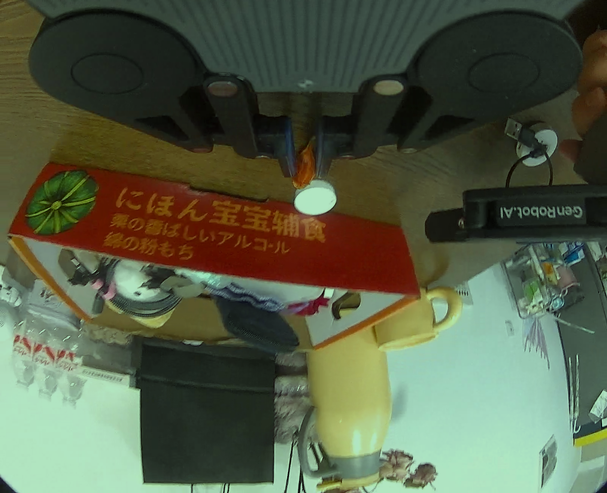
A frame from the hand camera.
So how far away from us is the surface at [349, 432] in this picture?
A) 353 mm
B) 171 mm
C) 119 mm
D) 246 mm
A) 353 mm
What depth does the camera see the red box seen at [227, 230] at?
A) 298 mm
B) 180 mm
B) 180 mm
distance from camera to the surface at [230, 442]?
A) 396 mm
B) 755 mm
A) 396 mm
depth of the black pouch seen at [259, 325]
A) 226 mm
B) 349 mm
A) 226 mm
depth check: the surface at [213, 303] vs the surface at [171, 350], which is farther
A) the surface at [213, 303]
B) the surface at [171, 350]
B) the surface at [171, 350]
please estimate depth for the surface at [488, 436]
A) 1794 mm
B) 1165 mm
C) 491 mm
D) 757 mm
D) 757 mm
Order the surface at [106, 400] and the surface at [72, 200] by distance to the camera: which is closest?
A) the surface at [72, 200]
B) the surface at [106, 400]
A) the surface at [72, 200]
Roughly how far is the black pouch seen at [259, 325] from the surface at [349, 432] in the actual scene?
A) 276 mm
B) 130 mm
A) 276 mm
